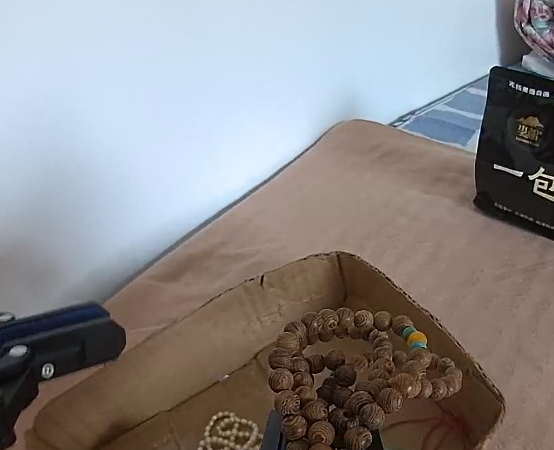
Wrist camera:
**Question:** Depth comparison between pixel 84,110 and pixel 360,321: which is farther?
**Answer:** Probably pixel 84,110.

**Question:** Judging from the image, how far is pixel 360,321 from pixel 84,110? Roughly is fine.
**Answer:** It's about 334 millimeters.

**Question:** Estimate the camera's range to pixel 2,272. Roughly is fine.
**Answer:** About 323 millimeters from the camera.

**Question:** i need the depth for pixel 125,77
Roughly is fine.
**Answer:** Looks like 360 millimeters.

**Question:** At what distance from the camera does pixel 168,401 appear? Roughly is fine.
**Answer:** Looks like 268 millimeters.

